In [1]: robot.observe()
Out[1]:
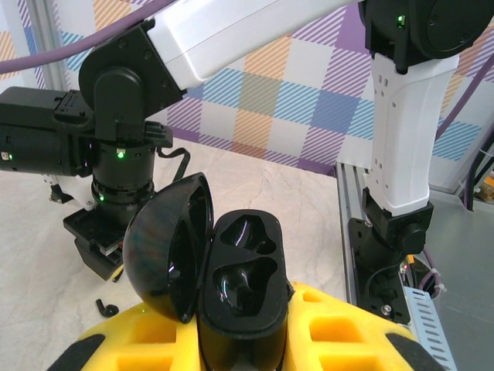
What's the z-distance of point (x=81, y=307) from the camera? ~35.7 cm.
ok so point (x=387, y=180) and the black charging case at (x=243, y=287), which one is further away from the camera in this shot Point (x=387, y=180).
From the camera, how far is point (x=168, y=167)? ~62.0 cm.
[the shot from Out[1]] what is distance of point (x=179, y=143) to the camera ~70.3 cm.
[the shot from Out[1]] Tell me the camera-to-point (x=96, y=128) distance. ~23.0 cm.
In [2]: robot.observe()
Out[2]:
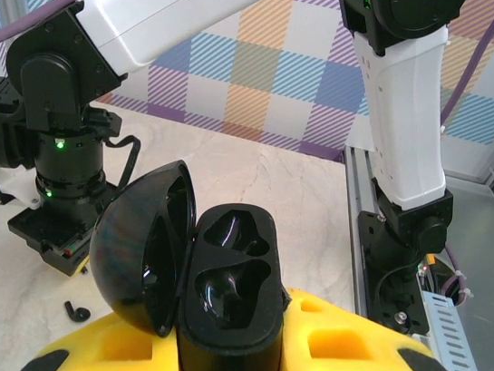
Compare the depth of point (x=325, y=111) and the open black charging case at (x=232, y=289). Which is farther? Point (x=325, y=111).
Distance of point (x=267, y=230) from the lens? ~9.0 cm.
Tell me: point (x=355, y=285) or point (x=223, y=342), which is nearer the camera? Point (x=223, y=342).
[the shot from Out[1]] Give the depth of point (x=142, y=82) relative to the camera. ~22.0 cm.
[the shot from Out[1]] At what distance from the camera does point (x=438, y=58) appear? ~26.1 cm.
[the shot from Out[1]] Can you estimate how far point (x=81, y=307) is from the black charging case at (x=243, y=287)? ~36.2 cm.
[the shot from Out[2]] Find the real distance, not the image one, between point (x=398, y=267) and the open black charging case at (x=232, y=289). ~43.9 cm.
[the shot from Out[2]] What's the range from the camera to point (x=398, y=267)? ~46.3 cm.
